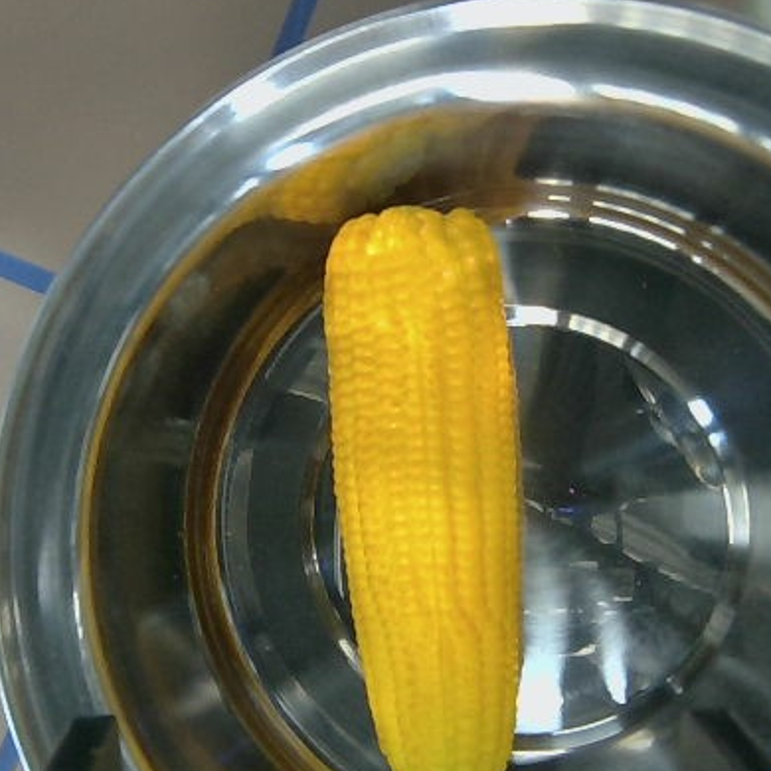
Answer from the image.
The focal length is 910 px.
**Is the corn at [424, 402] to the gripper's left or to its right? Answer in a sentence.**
Measured against the claw, the corn at [424, 402] lies right.

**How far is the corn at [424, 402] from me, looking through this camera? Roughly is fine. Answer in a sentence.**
The range from the camera to the corn at [424, 402] is 9 inches.

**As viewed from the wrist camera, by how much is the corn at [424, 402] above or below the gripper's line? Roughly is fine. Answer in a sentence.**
To bring the jaws onto the corn at [424, 402] vertically in the wrist view, the gripper should travel 2 inches up.

